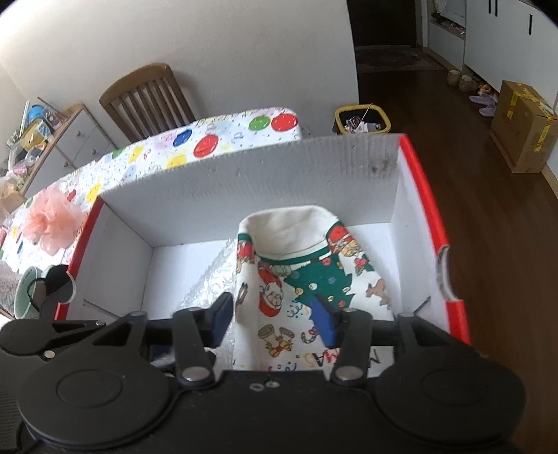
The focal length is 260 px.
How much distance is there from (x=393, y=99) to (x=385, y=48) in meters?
1.02

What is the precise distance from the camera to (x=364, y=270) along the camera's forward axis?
181mm

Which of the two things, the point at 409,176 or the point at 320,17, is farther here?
the point at 320,17

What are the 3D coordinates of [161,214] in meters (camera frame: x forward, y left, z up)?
(0.230, 0.107, 0.023)

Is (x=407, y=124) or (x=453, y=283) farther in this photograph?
(x=407, y=124)

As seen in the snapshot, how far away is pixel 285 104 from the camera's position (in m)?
1.05

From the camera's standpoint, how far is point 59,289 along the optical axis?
0.24 m

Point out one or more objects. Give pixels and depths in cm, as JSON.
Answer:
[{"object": "red-edged white corrugated box", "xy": [244, 182], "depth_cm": 19.4}, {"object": "green tree", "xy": [303, 279], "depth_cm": 21.4}]

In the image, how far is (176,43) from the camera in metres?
0.75

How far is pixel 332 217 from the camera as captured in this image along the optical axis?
20.1 centimetres

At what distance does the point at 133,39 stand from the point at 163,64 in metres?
0.21

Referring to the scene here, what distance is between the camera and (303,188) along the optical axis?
0.20m

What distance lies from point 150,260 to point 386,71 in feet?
7.17

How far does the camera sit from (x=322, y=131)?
1174mm

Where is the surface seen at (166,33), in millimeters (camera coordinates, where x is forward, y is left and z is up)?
(704, 413, 789)

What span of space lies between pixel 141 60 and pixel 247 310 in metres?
1.13

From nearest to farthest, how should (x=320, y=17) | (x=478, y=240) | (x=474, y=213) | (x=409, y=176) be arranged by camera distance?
(x=409, y=176)
(x=320, y=17)
(x=478, y=240)
(x=474, y=213)

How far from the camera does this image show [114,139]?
3.624ft
